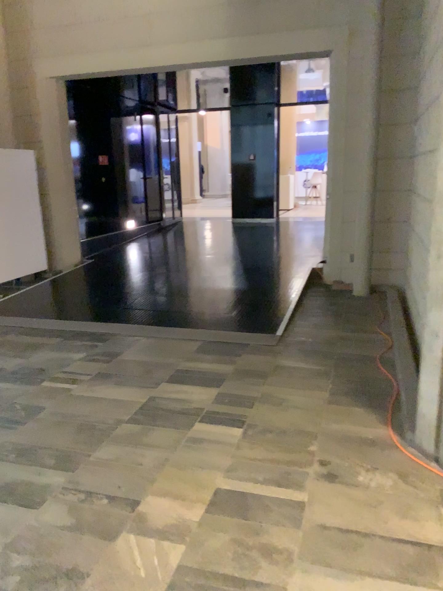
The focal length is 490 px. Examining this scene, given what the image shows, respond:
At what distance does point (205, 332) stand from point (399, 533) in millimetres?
2897

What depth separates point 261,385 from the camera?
11.8 ft

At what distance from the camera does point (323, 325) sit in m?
4.87

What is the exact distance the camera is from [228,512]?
2.25 meters

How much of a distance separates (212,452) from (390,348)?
6.80 feet

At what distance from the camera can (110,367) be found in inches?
157

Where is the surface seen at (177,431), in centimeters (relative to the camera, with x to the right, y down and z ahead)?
(-26, 86, 296)

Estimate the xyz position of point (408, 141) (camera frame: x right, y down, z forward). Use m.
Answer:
(1.80, -1.42, 4.69)

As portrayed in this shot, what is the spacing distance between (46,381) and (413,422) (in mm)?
2609

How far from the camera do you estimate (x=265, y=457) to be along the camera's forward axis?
8.81 feet

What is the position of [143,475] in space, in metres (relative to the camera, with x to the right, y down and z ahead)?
(-0.40, 0.97, 2.53)

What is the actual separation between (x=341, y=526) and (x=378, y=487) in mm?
358

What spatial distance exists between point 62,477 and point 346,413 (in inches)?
68.5

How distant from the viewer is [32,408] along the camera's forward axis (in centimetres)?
330

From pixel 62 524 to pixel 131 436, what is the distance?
76cm

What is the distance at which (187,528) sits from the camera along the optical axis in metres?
2.15

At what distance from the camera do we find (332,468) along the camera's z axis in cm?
257

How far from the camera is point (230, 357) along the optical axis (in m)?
4.14
